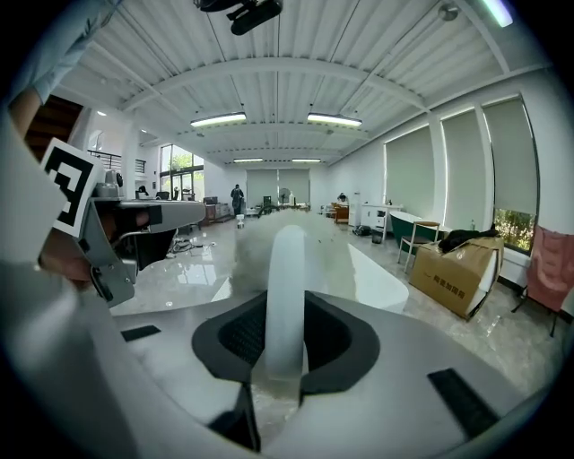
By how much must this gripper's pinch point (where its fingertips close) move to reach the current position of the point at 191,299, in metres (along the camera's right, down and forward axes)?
(-0.971, 0.701, 0.983)

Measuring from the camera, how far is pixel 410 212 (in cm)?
237.0

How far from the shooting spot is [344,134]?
10.023 feet

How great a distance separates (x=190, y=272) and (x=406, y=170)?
4456 mm

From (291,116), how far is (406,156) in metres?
2.784

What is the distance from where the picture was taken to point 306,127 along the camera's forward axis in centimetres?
299.9

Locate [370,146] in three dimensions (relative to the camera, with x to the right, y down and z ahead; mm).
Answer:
(2447, -2343, 3362)

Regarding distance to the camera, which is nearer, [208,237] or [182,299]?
[182,299]

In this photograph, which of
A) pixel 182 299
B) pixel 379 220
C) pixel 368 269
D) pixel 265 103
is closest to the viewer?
pixel 368 269

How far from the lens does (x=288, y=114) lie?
8.471 ft

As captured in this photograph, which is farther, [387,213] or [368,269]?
[387,213]

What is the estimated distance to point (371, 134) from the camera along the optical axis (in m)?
2.948

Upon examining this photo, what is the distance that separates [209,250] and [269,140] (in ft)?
12.247

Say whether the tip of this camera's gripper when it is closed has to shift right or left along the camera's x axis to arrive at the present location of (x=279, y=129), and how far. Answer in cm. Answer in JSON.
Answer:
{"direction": "left", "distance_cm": 23.1}

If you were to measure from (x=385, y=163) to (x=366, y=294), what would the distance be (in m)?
3.869

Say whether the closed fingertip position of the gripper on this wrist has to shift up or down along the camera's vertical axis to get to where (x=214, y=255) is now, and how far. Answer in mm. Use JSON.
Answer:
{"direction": "down", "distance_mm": 459}

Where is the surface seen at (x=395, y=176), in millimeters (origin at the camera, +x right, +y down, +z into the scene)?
(2589, -1181, 2679)

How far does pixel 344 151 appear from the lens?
451.4 centimetres

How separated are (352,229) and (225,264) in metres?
3.132

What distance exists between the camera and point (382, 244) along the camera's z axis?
7.949 ft

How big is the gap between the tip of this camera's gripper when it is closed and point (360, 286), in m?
0.505

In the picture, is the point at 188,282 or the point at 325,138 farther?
the point at 325,138

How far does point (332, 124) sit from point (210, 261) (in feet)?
13.292

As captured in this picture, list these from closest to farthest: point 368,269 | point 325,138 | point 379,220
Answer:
point 368,269 → point 379,220 → point 325,138

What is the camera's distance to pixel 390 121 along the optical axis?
2.205 m

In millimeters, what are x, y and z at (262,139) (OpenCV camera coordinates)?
(-843, -2726, 3864)

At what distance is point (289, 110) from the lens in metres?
2.436
